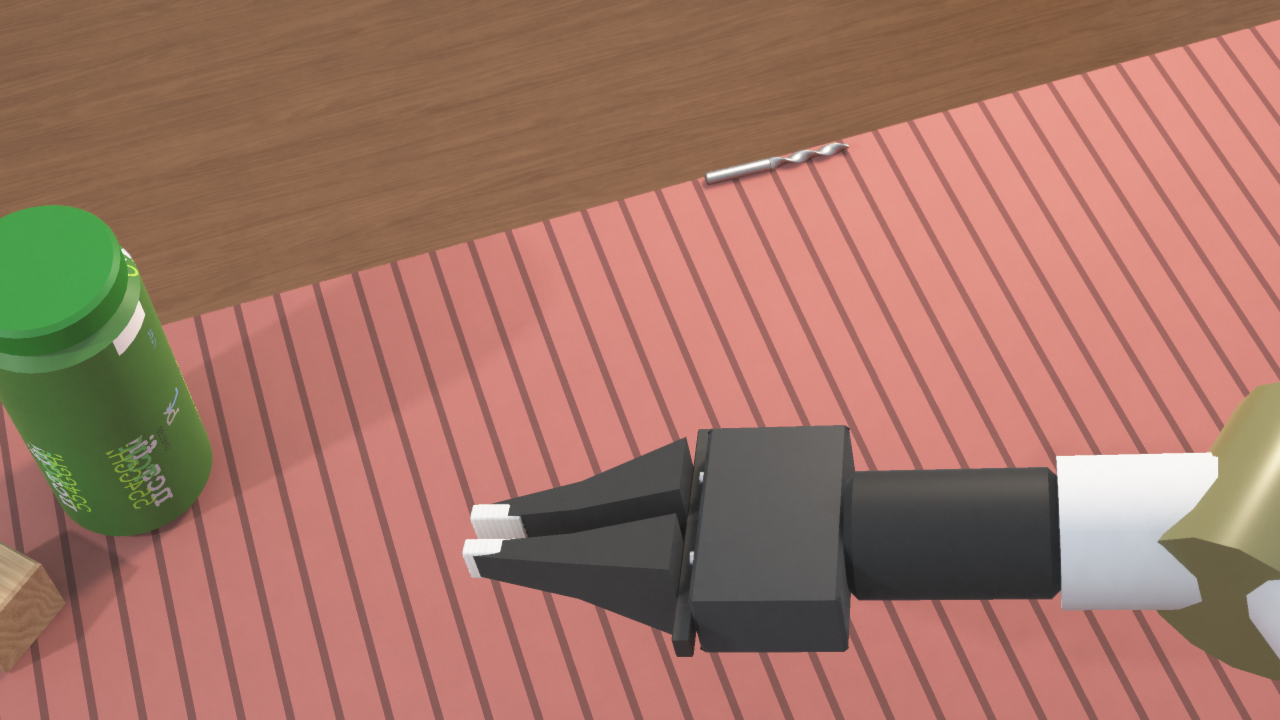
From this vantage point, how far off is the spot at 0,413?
31.7 inches
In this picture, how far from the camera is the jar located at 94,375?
26.5 inches
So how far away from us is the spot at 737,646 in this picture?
23.6 inches
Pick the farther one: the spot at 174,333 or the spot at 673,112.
The spot at 673,112
